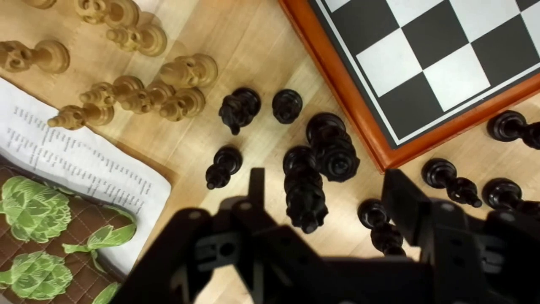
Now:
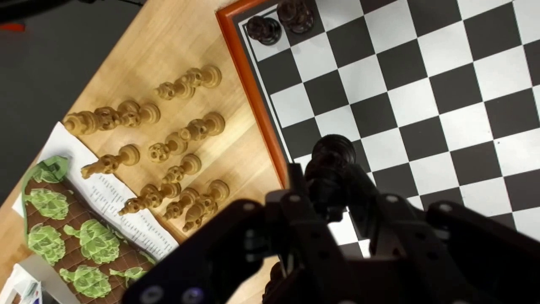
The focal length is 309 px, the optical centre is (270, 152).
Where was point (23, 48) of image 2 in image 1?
out of view
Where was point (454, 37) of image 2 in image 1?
out of view
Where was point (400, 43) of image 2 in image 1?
out of view
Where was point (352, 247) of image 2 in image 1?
[415, 85]
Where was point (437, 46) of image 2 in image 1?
out of view
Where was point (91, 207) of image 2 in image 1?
[13, 162]
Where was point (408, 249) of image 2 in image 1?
on the gripper
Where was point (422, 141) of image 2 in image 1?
out of view
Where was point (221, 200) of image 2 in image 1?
[209, 81]
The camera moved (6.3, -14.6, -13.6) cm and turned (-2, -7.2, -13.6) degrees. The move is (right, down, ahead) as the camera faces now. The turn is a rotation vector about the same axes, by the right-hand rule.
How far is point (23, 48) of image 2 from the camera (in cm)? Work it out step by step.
Same point in image 1: out of view, so can't triangulate
Estimated depth ≈ 159.3 cm
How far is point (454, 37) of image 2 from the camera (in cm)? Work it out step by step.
Same point in image 1: out of view, so can't triangulate
Estimated depth ≈ 29.6 cm
